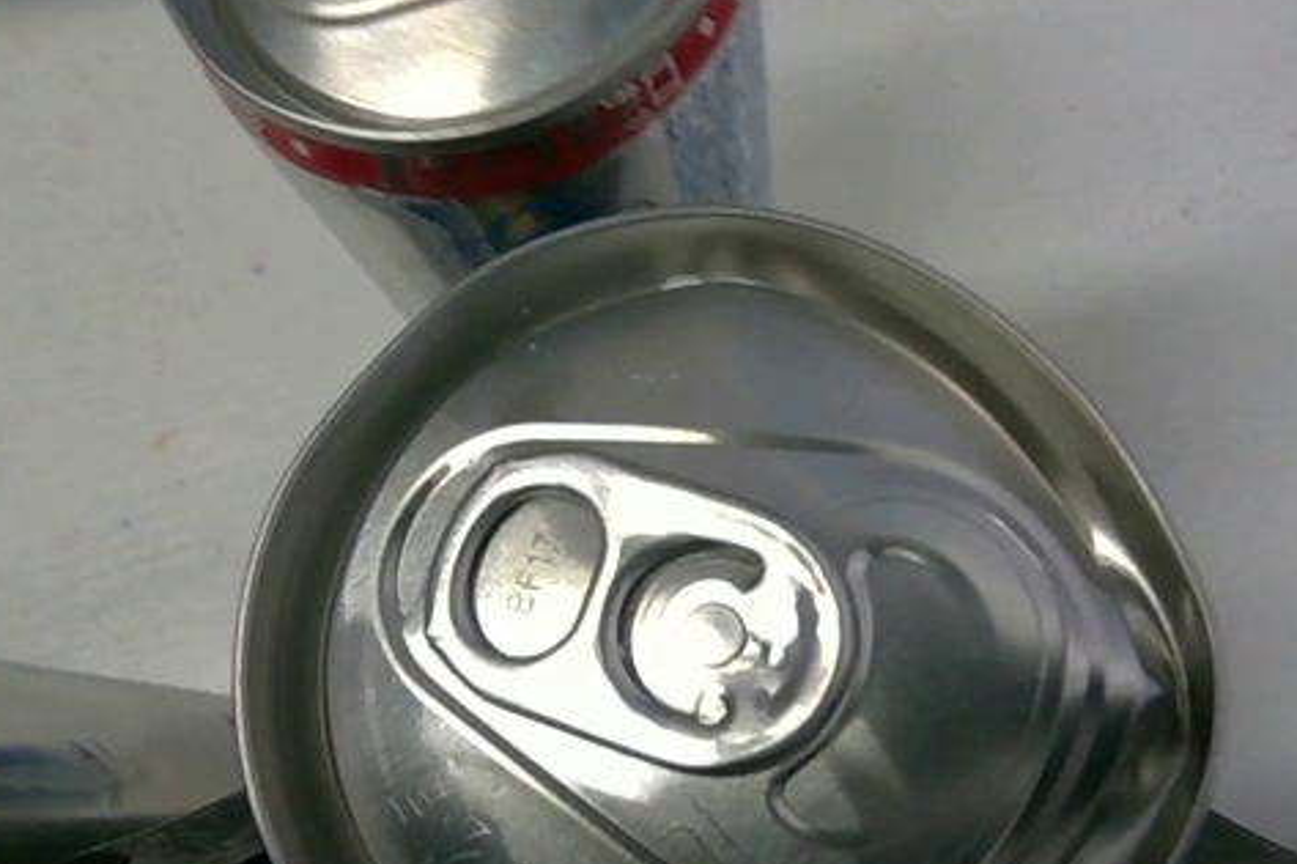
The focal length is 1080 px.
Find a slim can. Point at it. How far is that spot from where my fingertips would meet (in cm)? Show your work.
Where the fingertips would meet: pixel (738, 682), depth: about 14.9 cm
Slim can: pixel (475, 75), depth: about 8.8 cm
Forward = object depth - fingertip depth = 8.8 - 14.9 = -6.1 cm
Right of the fingertips: about -1.9 cm
Down from the fingertips: about -5.7 cm
Straight-line distance = sqrt(forward^2 + right^2 + down^2) = sqrt((-6.1)^2 + (-1.9)^2 + (-5.7)^2) = 8.6 cm
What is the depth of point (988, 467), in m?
0.094
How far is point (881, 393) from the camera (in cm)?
9.6
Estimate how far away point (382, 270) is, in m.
0.110
